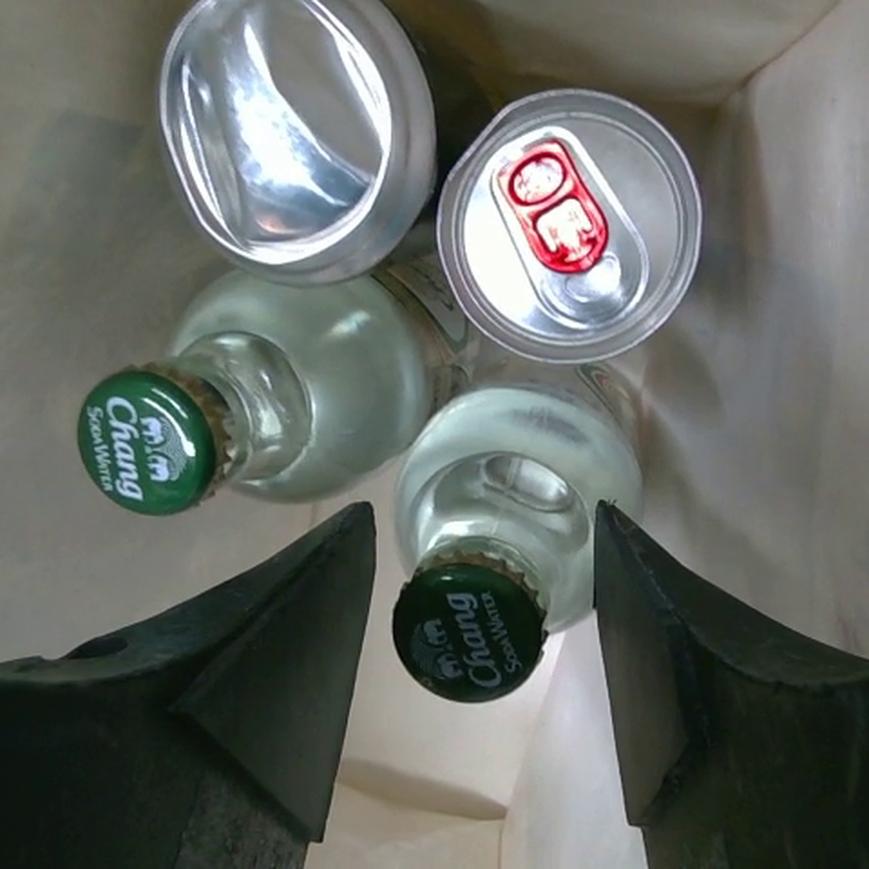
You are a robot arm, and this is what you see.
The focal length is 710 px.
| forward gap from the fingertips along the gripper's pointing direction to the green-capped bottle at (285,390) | 19 mm |
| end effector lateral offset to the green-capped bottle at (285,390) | 41 mm left |
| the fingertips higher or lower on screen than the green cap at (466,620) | higher |
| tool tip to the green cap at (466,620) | 30 mm |
